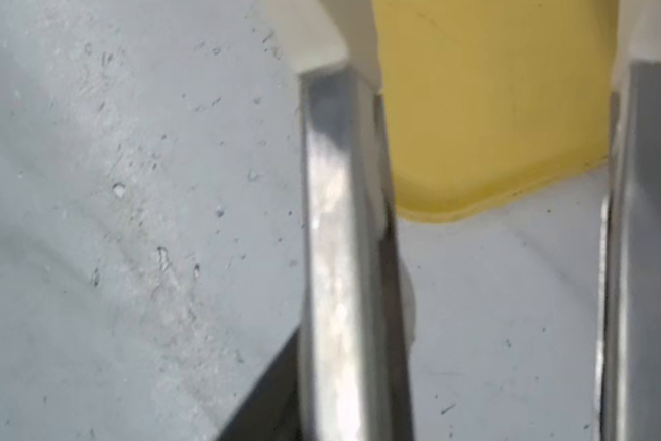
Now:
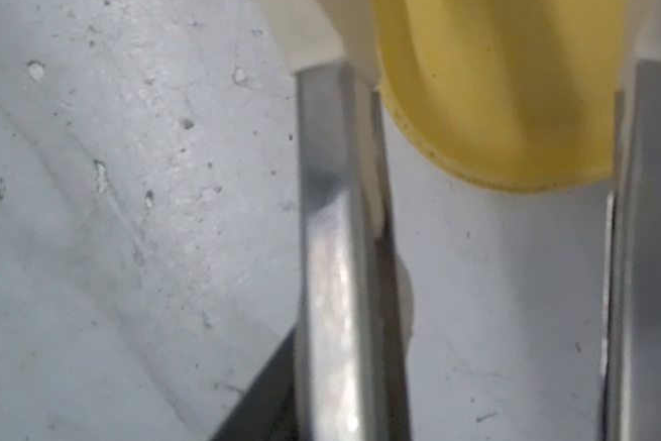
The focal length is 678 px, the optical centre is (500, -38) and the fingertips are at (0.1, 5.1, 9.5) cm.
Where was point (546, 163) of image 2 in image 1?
[458, 199]
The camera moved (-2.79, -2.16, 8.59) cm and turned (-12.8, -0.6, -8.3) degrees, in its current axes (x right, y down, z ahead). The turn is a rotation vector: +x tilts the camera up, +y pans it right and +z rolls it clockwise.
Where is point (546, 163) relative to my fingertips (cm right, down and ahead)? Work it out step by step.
Same point in image 1: (458, 199)
Lens distortion: small
With the camera's turn undone = (458, 199) rotated by (12.8, 0.6, 8.3) degrees = (446, 32)
Shift in y = 32 - 163 = -131 px
Pixels from centre = 32 - (-38) = 70 px
Depth = (focal length * move down - pixels from centre * move ahead) / shift = (678 * (-2.16) - 70 * 8.59) / (-131) = (-1464.48 - 601.3) / (-131) = -2065.78 / (-131) = 15.8 cm
Right of the camera ≈ 1.1 cm
Down from the camera ≈ 4.3 cm
From the fingertips = (right, down, depth) - fingertips = (1.1, 4.3, 15.8) - (0.1, 5.1, 9.5) = (1.0, -0.8, 6.3) cm
If I closed now, would that point be between the fingertips? no
